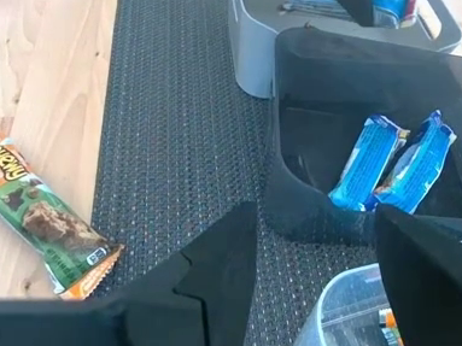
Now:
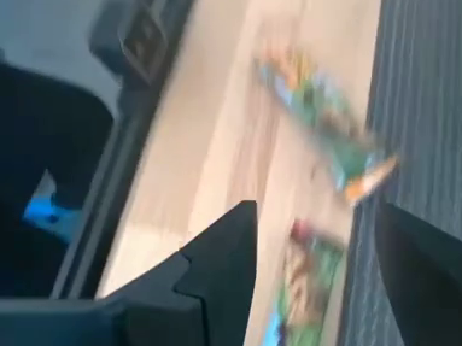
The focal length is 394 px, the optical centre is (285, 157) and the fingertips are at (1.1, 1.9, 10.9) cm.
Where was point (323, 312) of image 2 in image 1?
out of view
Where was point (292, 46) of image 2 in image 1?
out of view
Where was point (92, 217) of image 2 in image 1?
out of view
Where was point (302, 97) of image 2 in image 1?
[7, 199]
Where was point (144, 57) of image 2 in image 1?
out of view
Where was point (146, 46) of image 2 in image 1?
out of view
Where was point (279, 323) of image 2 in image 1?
out of view
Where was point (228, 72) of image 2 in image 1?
out of view
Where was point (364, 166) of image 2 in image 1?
[87, 266]
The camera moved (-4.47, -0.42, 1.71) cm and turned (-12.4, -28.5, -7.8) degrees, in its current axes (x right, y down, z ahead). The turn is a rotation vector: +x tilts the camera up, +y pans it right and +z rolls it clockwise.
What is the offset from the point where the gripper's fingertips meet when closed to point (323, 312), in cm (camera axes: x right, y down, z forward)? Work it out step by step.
In image 1: out of view, so can't triangulate
Depth ≈ 21.4 cm
Right of the camera = (x - centre x) × depth / focal length = (323 - 285) × 21.4 / 394 = 2.1 cm
Down from the camera = (y - centre y) × depth / focal length = (312 - 157) × 21.4 / 394 = 8.4 cm
From the fingertips = (right, down, depth) - fingertips = (2.1, 8.4, 21.4) - (1.1, 1.9, 10.9) = (1.0, 6.5, 10.5) cm
Would the fingertips close on that exact spot? no
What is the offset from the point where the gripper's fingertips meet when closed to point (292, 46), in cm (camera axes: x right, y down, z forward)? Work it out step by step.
In image 1: out of view, so can't triangulate
Depth ≈ 29.5 cm
Right of the camera = (x - centre x) × depth / focal length = (292 - 285) × 29.5 / 394 = 0.5 cm
Down from the camera = (y - centre y) × depth / focal length = (46 - 157) × 29.5 / 394 = -8.3 cm
From the fingertips = (right, down, depth) - fingertips = (0.5, -8.3, 29.5) - (1.1, 1.9, 10.9) = (-0.6, -10.2, 18.6) cm
Would the fingertips close on that exact spot? no
